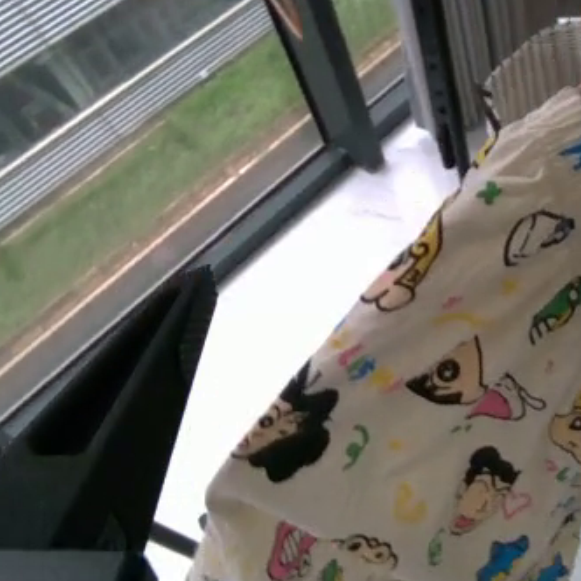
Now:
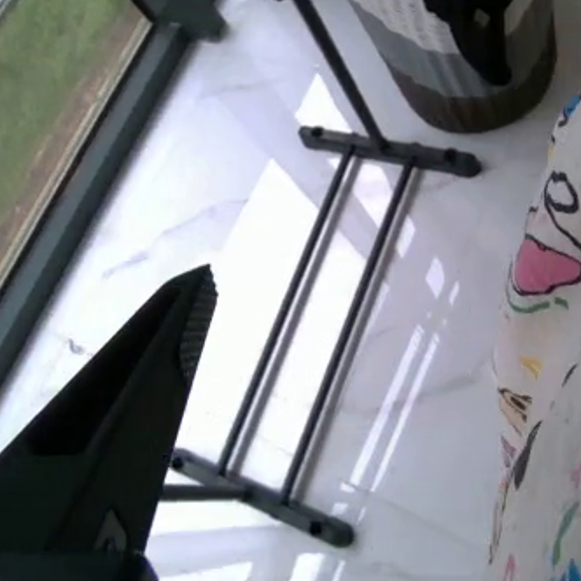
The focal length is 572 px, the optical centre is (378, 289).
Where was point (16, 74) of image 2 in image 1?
[180, 137]
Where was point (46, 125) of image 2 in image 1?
[185, 183]
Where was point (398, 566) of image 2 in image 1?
out of view
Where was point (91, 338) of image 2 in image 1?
hidden
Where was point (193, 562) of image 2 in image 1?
out of view
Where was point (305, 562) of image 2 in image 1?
out of view
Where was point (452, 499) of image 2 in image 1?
out of view
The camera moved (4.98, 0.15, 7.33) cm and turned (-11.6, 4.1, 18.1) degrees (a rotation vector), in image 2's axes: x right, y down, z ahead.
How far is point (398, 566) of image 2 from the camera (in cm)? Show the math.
Match in image 1: out of view, so can't triangulate
Estimated depth ≈ 92.1 cm
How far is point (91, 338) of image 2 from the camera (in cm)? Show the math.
Match in image 1: hidden, so can't triangulate
Estimated depth ≈ 123.1 cm
